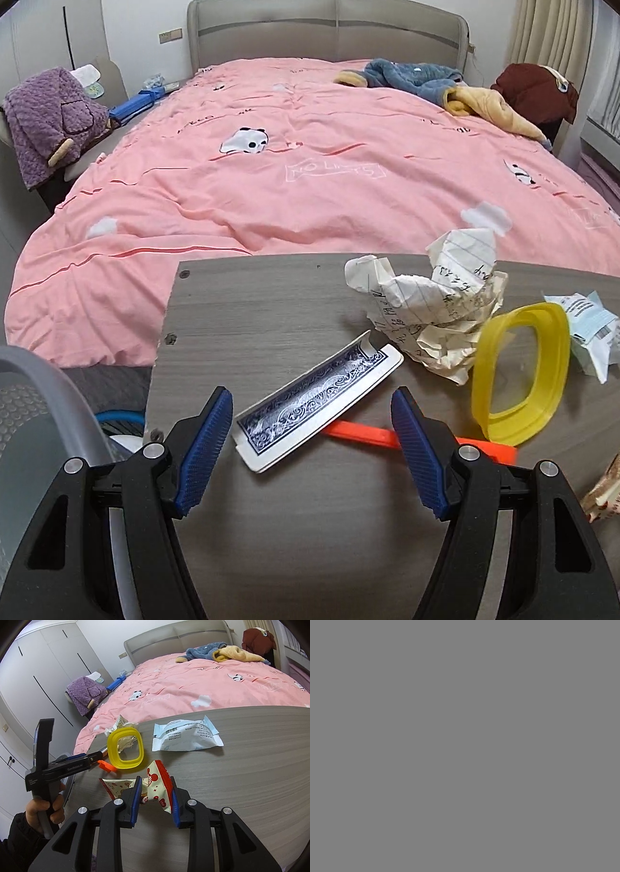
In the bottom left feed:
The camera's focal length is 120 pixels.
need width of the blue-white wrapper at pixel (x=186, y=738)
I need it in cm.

5.1 cm

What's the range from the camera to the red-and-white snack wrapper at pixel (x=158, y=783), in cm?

11.3 cm

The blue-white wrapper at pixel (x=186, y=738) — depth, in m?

0.176 m

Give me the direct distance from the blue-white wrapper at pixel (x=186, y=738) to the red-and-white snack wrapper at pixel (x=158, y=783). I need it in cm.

9.2 cm

